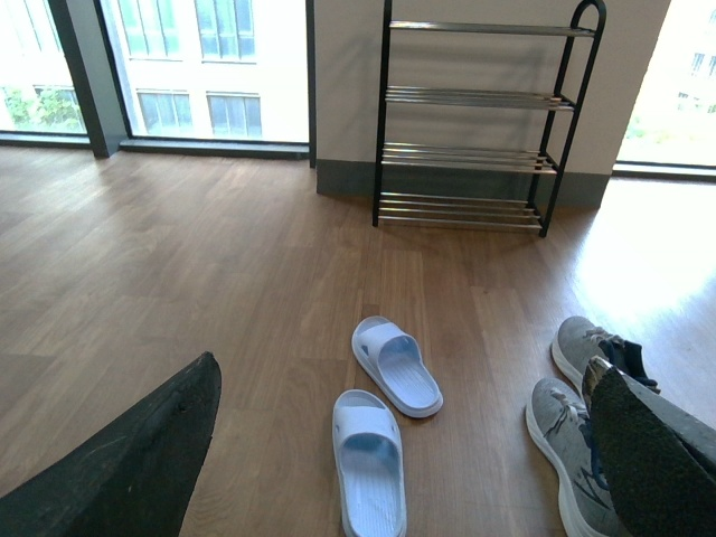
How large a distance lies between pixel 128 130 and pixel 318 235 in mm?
1184

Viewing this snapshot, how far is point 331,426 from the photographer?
693 mm

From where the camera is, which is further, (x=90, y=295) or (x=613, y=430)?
(x=90, y=295)

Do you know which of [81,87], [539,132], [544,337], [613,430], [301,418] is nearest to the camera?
[613,430]

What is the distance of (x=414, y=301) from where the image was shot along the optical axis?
0.98 m

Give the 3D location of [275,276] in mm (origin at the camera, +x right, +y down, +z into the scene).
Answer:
(-193, 7, 1059)

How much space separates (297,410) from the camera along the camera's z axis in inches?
28.58

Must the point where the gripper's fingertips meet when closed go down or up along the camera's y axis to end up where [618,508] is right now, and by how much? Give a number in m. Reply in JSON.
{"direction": "down", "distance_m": 0.026}

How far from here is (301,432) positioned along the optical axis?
68.9 cm

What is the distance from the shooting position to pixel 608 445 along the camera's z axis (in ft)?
0.29

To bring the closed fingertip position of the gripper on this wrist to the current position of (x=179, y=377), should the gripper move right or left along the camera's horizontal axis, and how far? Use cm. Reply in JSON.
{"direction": "left", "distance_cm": 4.4}

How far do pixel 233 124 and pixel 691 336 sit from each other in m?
1.84

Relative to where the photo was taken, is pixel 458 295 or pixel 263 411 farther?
pixel 458 295

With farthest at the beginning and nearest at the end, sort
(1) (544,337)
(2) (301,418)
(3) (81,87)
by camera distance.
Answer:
(3) (81,87)
(1) (544,337)
(2) (301,418)

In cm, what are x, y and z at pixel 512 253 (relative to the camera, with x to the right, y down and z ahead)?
(40.8, -5.4, 117.1)

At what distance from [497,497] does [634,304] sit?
61.5cm

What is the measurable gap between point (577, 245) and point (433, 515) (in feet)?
2.93

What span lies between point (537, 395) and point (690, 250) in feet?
2.76

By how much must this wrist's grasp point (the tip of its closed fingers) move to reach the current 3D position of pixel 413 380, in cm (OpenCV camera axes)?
(8.5, 15.8, 64.7)

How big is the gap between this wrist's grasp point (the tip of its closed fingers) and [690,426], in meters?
0.06

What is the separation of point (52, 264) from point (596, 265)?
1.37 meters

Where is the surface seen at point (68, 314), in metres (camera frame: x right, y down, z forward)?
(-0.605, 0.086, 0.928)

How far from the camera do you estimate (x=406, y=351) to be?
0.79 metres

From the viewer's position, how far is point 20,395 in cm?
74.4

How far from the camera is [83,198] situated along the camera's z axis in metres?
1.44

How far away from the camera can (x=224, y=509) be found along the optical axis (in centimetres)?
58.9

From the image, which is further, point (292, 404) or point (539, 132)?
point (539, 132)
